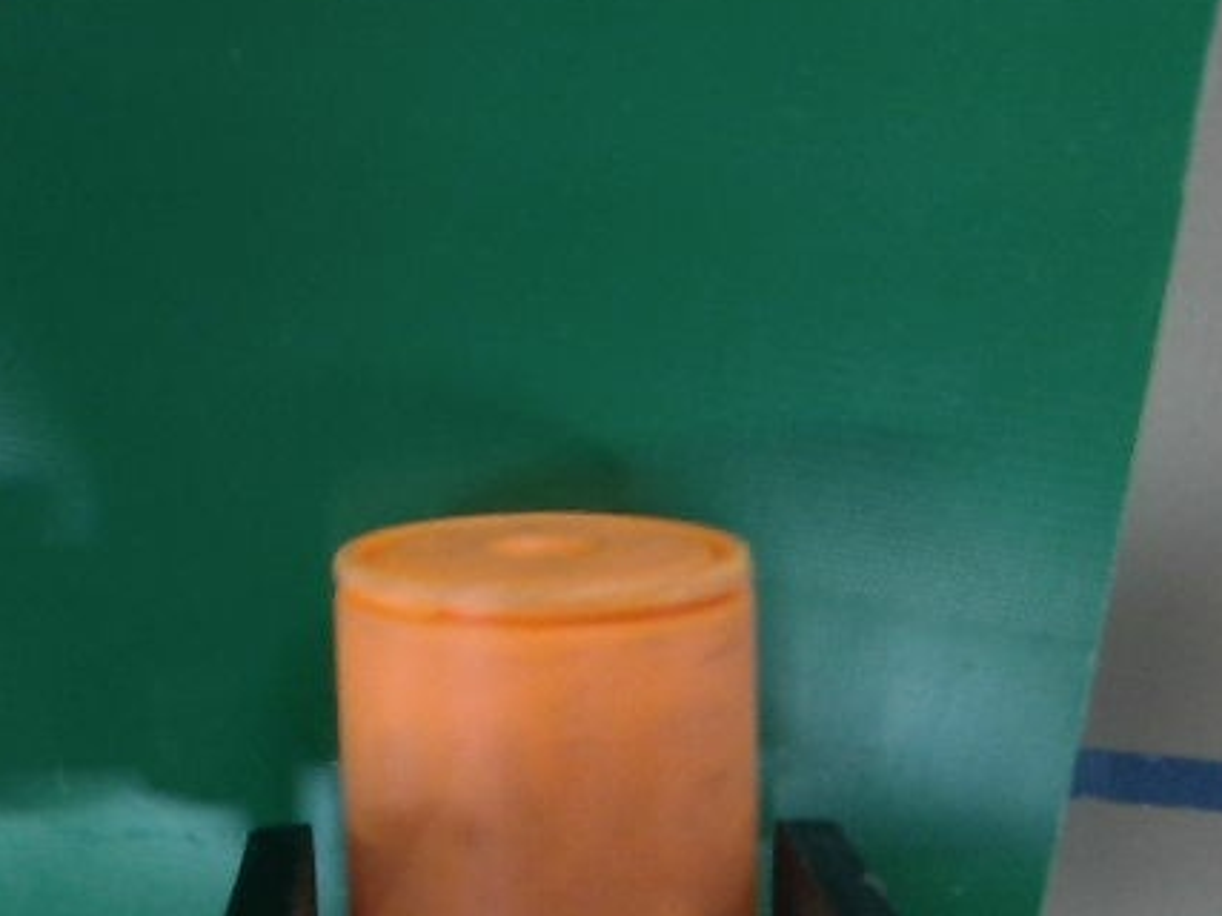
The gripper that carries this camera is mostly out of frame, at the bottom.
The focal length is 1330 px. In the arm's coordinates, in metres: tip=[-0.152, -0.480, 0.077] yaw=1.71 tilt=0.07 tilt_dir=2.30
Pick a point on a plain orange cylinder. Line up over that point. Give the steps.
Plain orange cylinder: at (548, 671)
Going straight down, the gripper lands at: (540, 896)
Error right in the picture ≈ -0.001 m
Error up in the picture ≈ 0.035 m
Picture right, in the arm's axes = (cos(yaw), sin(yaw)) = (cos(1.71), sin(1.71)) = (-0.139, 0.990)
Picture up, in the arm's axes = (-sin(yaw), cos(yaw)) = (-0.990, -0.139)
Move = error right × picture right + error up × picture up = -0.001 × (-0.139, 0.990) + 0.035 × (-0.990, -0.139) = (-0.035, -0.006) m
Goal = tip + move = (-0.152, -0.480) + (-0.035, -0.006) = (-0.187, -0.486) m
Length of the move = √((-0.035)² + (-0.006)²) = 0.036 m
Already lined up (within 0.02 m)? 0.036 ≥ 0.02, so no
